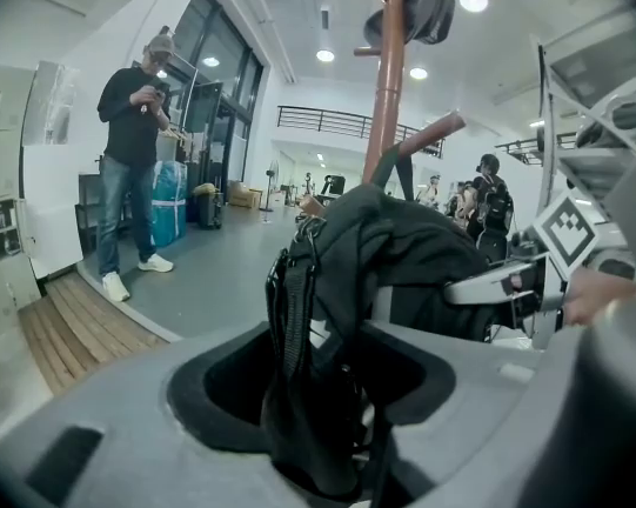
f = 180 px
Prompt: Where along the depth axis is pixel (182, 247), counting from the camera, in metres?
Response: Close to 1.653 m.

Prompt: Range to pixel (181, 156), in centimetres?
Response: 243.2 cm, roughly.

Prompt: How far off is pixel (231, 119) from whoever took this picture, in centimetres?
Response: It's about 344.8 cm away.

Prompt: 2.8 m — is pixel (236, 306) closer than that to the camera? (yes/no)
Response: Yes.

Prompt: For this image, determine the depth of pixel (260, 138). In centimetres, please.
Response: Roughly 452.6 cm from the viewpoint.

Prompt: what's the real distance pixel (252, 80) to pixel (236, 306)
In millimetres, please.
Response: The distance is about 6037 mm.

